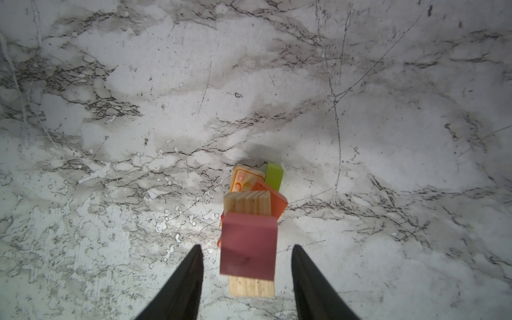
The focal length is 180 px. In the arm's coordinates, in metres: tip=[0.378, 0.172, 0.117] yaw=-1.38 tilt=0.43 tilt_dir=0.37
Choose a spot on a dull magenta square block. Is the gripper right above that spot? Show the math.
Dull magenta square block: at (249, 235)
Where the gripper would land: (246, 253)
Gap right in the image ≈ 0.002 m
Gap up in the image ≈ 0.009 m
Image right, in the arm's axes = (cos(yaw), sin(yaw)) = (cos(-1.38), sin(-1.38)) = (0.190, -0.982)
Image up, in the arm's axes = (-sin(yaw), cos(yaw)) = (0.982, 0.190)
Move = gap right * image right + gap up * image up = 0.002 * (0.190, -0.982) + 0.009 * (0.982, 0.190) = (0.009, 0.000) m
New position = tip + move = (0.378, 0.172) + (0.009, 0.000) = (0.387, 0.172) m
Distance to move = sqrt(0.009^2 + 0.000^2) = 0.009 m
Lined up (within 0.02 m)? 0.009 < 0.02, so yes
